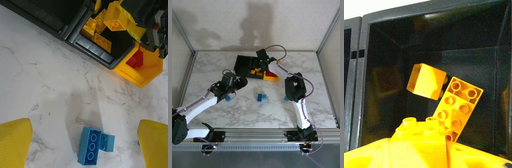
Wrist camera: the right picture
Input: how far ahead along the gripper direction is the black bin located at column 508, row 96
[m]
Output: The black bin located at column 508, row 96 is 0.007 metres ahead.
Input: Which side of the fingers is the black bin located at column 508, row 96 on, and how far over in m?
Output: About 0.051 metres right, I think.
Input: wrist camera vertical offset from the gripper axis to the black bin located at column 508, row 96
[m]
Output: I'd say 0.033 metres up.
